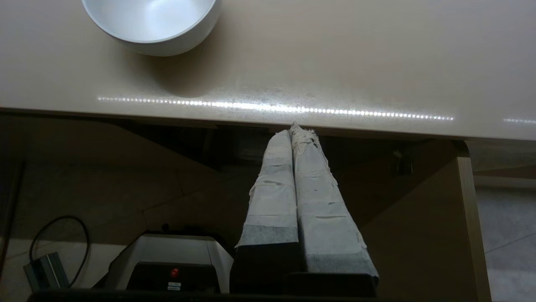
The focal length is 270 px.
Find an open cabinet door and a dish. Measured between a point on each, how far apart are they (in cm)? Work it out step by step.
Open cabinet door: pixel (427, 234), depth ≈ 36.1 cm
Dish: pixel (151, 20), depth ≈ 26.3 cm
Gap in the image plane ≈ 40.8 cm
Depth gap = 36.1 - 26.3 = 9.8 cm
Distance = √(gap in the image plane² + depth gap²) = √(40.8² + 9.8²) = 42.0 cm
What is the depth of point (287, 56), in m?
0.276
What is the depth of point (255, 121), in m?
0.264
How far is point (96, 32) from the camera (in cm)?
27.6
